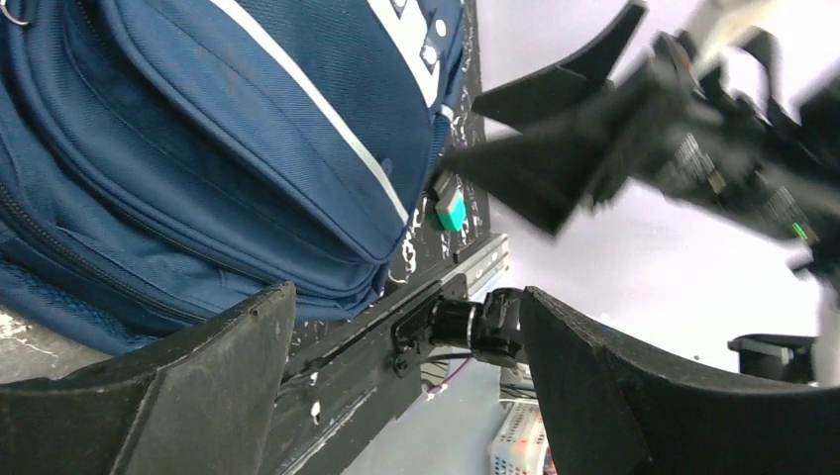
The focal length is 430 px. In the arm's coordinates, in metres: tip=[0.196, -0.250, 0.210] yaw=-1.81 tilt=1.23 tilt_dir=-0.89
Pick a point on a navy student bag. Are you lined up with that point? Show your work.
Navy student bag: at (232, 124)
Spot straight below the gripper: (200, 273)
Error right in the image ≈ -0.004 m
Error up in the image ≈ 0.068 m
Image right, in the arm's axes = (cos(yaw), sin(yaw)) = (cos(-1.81), sin(-1.81)) = (-0.237, -0.972)
Image up, in the arm's axes = (-sin(yaw), cos(yaw)) = (0.972, -0.237)
Move = error right * image right + error up * image up = -0.004 * (-0.237, -0.972) + 0.068 * (0.972, -0.237) = (0.067, -0.012) m
New position = tip + move = (0.196, -0.250) + (0.067, -0.012) = (0.263, -0.262) m
Distance to move = sqrt(0.067^2 + (-0.012)^2) = 0.068 m
Lined up (within 0.02 m)? 0.068 >= 0.02, so no
